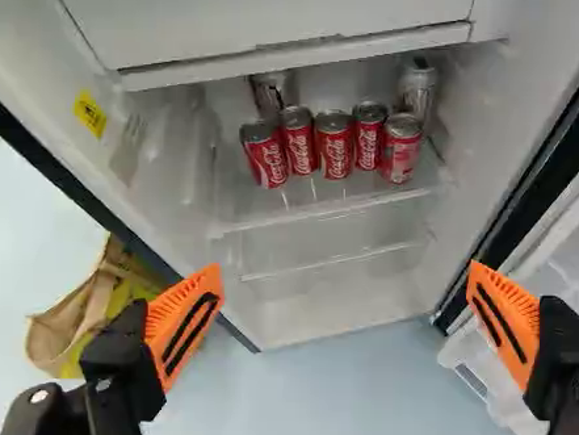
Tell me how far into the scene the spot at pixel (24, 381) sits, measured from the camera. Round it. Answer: I'd estimate 85 cm.
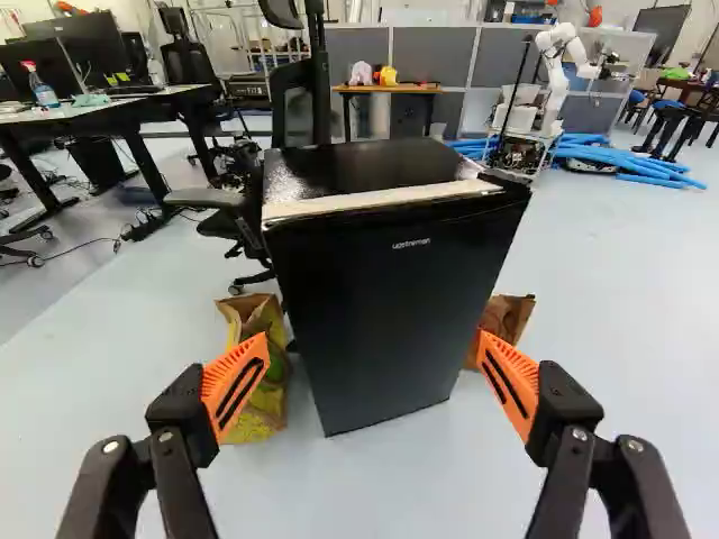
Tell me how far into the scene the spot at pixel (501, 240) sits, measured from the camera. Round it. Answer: I'd estimate 53 cm.
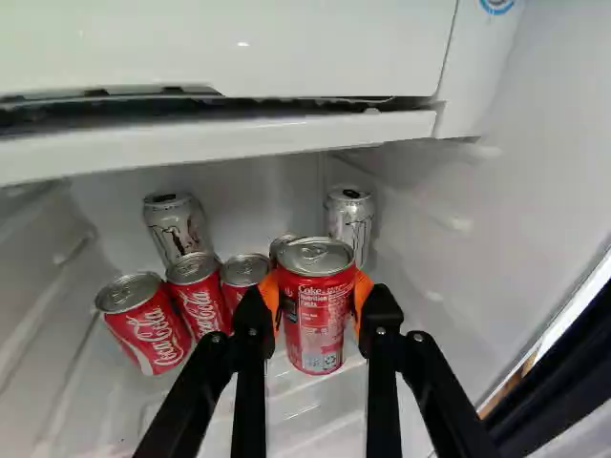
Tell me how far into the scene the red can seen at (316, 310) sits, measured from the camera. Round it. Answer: I'd estimate 16 cm.
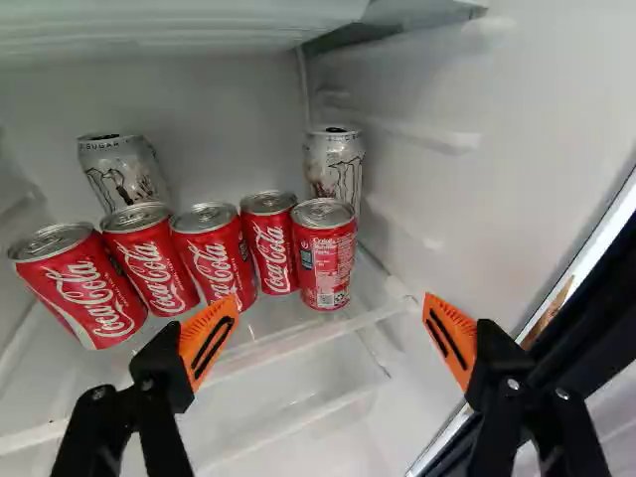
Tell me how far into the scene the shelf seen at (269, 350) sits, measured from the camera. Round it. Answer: I'd estimate 21 cm.
